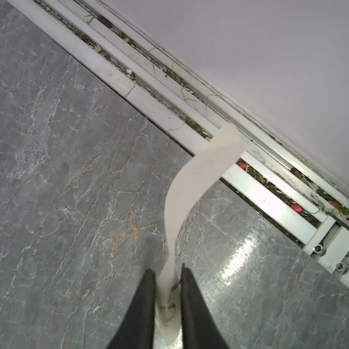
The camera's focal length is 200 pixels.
1. What about the rail seen at (x=142, y=84), within 30cm of the jaw tips?
A. No B. Yes
B.
